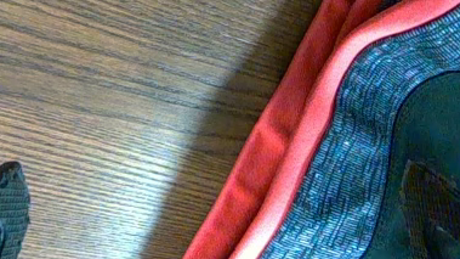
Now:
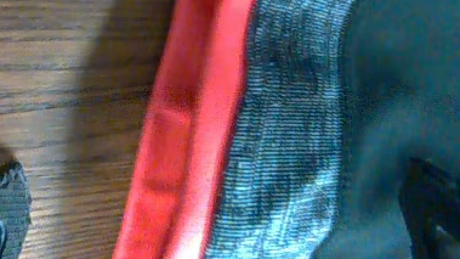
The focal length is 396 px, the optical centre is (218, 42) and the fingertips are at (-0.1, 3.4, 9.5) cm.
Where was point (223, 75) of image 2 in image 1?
[318, 113]
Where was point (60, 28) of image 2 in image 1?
[218, 58]
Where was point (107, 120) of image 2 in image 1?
[226, 128]
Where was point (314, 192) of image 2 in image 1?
[360, 216]
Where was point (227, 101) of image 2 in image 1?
[315, 130]
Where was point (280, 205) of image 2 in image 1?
[335, 216]
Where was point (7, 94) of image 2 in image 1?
[176, 90]
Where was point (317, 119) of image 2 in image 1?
[371, 165]
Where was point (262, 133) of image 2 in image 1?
[334, 159]
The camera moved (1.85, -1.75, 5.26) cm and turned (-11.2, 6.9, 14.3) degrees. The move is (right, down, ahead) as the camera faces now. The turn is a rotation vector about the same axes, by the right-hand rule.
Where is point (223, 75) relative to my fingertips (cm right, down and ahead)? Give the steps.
Same point in image 1: (318, 113)
Lens distortion: small
With the camera's turn undone = (318, 113) rotated by (11.2, -6.9, -14.3) degrees = (273, 15)
Parallax in y = 15 - 75 = -60 px
Pixels from centre = 15 - 42 = -27 px
Depth = (focal length · move down - pixels from centre · move ahead) / parallax = (396 · (-1.75) - (-27) · 5.26) / (-60) = (-693 - (-142.02)) / (-60) = -550.98 / (-60) = 9.2 cm
Right of the camera = (x - centre x) · depth / focal length = (223 - 218) · 9.2 / 396 = 0.1 cm
Down from the camera = (y - centre y) · depth / focal length = (75 - 42) · 9.2 / 396 = 0.8 cm
From the fingertips = (right, down, depth) - fingertips = (0.1, 0.8, 9.2) - (-0.1, 3.4, 9.5) = (0.2, -2.6, -0.3) cm
Between the fingers? no
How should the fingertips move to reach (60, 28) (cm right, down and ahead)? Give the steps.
Same point in image 1: (218, 58)
Lens distortion: small
With the camera's turn undone = (218, 58) rotated by (11.2, -6.9, -14.3) degrees = (164, -14)
Parallax in x = 164 - 60 = 104 px
Pixels from centre = 164 - 218 = -54 px
Depth = (focal length · move right - pixels from centre · move ahead) / parallax = (396 · 1.85 - (-54) · 5.26) / 104 = (732.6 - (-284.04)) / 104 = 1016.64 / 104 = 9.8 cm
Right of the camera = (x - centre x) · depth / focal length = (60 - 218) · 9.8 / 396 = -3.9 cm
Down from the camera = (y - centre y) · depth / focal length = (28 - 42) · 9.8 / 396 = -0.3 cm
From the fingertips = (right, down, depth) - fingertips = (-3.9, -0.3, 9.8) - (-0.1, 3.4, 9.5) = (-3.8, -3.7, 0.3) cm
Between the fingers? no
